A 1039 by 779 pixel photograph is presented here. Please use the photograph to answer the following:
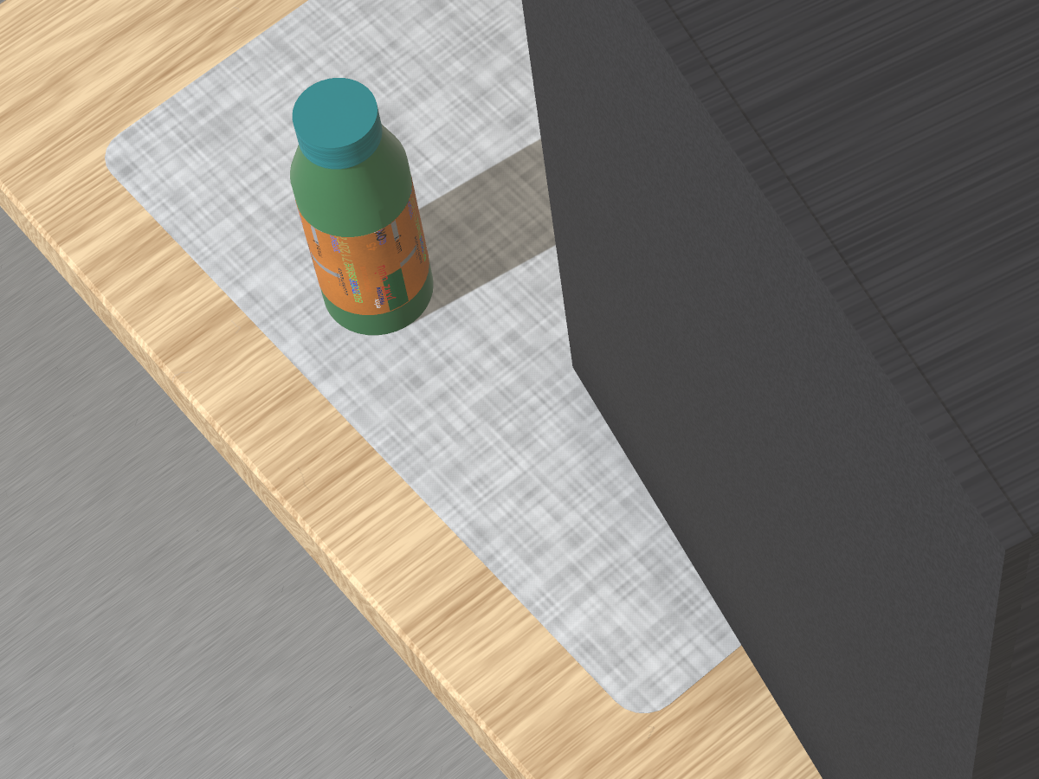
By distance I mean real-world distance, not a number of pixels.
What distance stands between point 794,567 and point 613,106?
0.508ft

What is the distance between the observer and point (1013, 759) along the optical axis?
93.6 cm

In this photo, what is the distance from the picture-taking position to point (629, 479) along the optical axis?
1.010 meters

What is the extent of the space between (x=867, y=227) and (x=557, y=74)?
185 mm

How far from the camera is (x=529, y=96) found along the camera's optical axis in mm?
1099

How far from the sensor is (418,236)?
1.020 metres

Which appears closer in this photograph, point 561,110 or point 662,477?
point 561,110

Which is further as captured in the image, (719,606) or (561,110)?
(719,606)

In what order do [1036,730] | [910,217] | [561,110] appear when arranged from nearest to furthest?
[910,217] → [561,110] → [1036,730]

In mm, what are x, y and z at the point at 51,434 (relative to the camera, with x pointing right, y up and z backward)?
(-357, -34, -2109)

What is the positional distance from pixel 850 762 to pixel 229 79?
402mm

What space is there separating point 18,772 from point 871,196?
139.6 cm

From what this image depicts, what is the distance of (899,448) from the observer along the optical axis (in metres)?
0.680

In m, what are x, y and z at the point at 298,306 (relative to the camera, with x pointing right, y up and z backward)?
(-0.085, 0.032, -1.060)

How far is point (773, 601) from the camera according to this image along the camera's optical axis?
2.928 feet

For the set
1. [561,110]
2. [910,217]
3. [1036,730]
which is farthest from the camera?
[1036,730]

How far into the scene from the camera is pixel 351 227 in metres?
0.985

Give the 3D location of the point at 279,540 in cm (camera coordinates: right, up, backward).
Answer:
(-17.8, -11.2, -204.6)

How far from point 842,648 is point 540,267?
0.273m

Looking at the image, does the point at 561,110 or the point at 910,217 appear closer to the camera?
the point at 910,217

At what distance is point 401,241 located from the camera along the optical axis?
1.006 m

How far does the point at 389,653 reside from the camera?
6.538 ft

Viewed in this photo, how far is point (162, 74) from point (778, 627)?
37.8 cm
